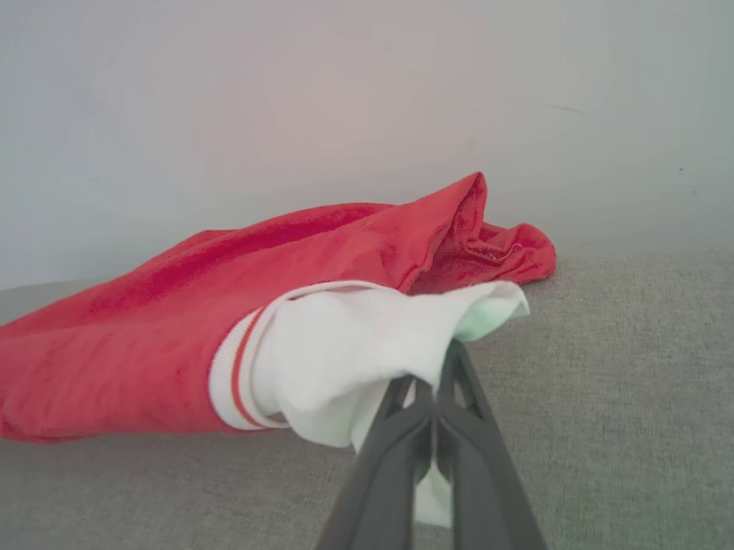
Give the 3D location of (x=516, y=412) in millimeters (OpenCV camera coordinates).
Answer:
(68, 63, 197)

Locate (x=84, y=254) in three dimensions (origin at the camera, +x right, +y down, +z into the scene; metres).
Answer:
(-0.350, -0.025, 0.599)

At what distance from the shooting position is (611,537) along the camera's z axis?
0.492 ft

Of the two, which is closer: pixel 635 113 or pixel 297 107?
pixel 635 113

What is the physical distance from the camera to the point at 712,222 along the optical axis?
0.348 metres

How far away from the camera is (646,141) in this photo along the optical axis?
31.5 cm

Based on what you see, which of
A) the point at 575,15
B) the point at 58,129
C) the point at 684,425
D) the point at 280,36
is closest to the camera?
the point at 684,425

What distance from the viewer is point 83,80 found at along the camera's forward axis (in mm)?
406

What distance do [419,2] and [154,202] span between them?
34.7 centimetres

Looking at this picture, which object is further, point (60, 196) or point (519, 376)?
point (60, 196)

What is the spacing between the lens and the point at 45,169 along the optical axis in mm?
502

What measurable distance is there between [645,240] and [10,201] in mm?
689

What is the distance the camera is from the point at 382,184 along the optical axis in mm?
410

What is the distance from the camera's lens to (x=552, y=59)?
0.959 ft

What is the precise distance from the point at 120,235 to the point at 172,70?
0.247 meters

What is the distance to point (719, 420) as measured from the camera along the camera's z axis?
0.163m

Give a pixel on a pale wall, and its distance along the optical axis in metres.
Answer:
(306,89), 0.360 metres

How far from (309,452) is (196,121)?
0.315m
